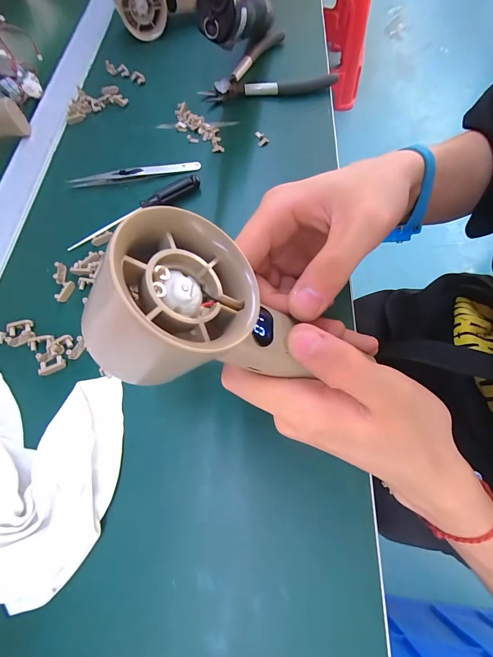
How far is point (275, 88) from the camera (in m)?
0.329
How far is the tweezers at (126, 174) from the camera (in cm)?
28.6
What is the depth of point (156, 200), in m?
0.260
